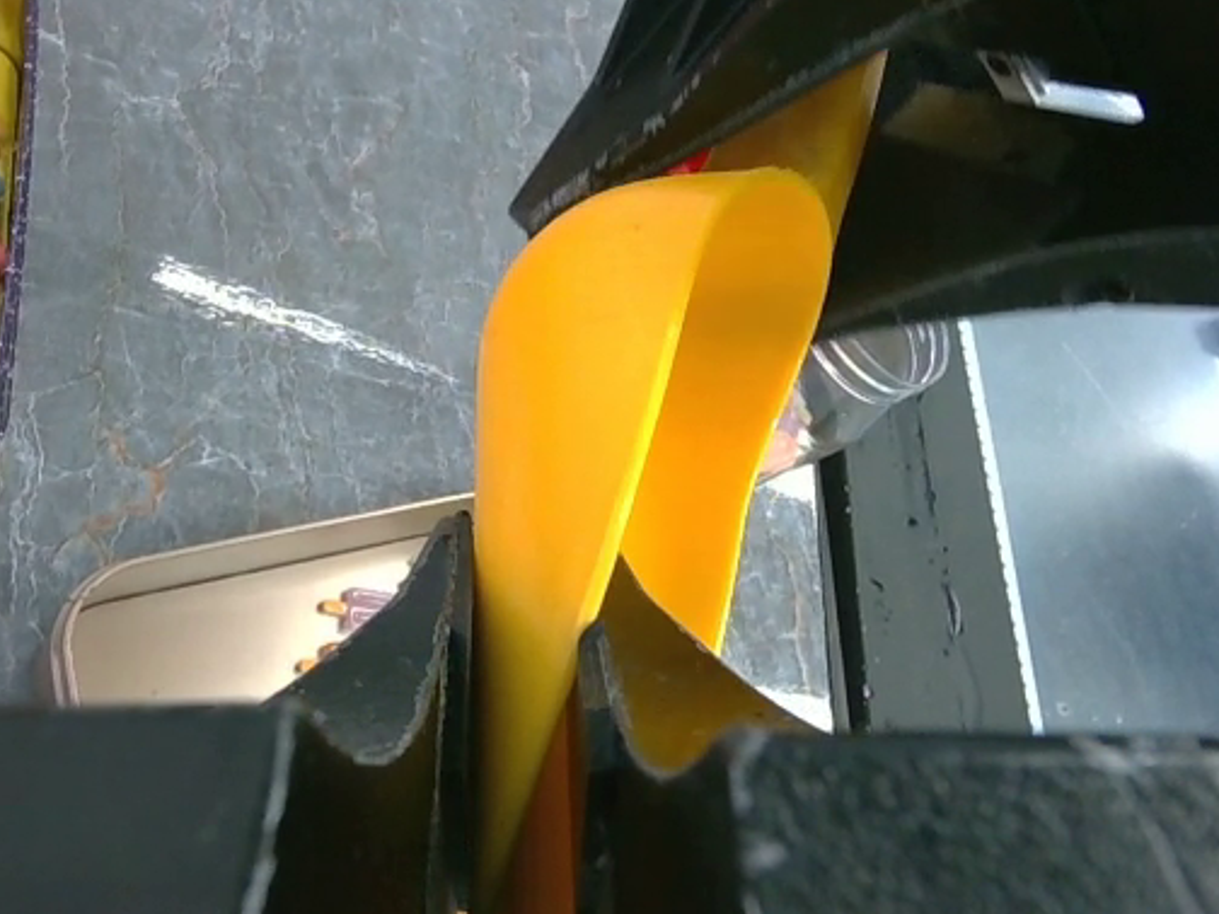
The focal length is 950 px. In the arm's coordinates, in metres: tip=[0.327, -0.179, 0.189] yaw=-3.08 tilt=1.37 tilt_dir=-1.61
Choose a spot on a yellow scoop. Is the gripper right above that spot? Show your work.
Yellow scoop: pixel (649, 332)
Where the gripper would land: (261, 715)
Error right in the picture ≈ -0.008 m, ignoring height (the point only appears right of the landing spot because of the viewpoint)
Error up in the picture ≈ 0.010 m
Picture right, in the arm's axes = (cos(yaw), sin(yaw)) = (cos(-3.08), sin(-3.08)) = (-0.998, -0.062)
Picture up, in the arm's axes = (-sin(yaw), cos(yaw)) = (0.062, -0.998)
Move = error right × picture right + error up × picture up = -0.008 × (-0.998, -0.062) + 0.010 × (0.062, -0.998) = (0.009, -0.009) m
Goal = tip + move = (0.327, -0.179) + (0.009, -0.009) = (0.336, -0.188) m
Length of the move = √(0.009² + (-0.009)²) = 0.013 m
Lined up (within 0.02 m)? 0.013 < 0.02, so yes
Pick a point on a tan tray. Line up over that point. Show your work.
Tan tray: pixel (197, 625)
Where the gripper would land: (261, 715)
Error right in the picture ≈ -0.024 m
Error up in the picture ≈ 0.024 m
Picture right, in the arm's axes = (cos(yaw), sin(yaw)) = (cos(-3.08), sin(-3.08)) = (-0.998, -0.062)
Picture up, in the arm's axes = (-sin(yaw), cos(yaw)) = (0.062, -0.998)
Move = error right × picture right + error up × picture up = -0.024 × (-0.998, -0.062) + 0.024 × (0.062, -0.998) = (0.025, -0.022) m
Goal = tip + move = (0.327, -0.179) + (0.025, -0.022) = (0.352, -0.201) m
Length of the move = √(0.025² + (-0.022)²) = 0.033 m
Lined up before the move (within 0.02 m)? 0.033 ≥ 0.02, so no
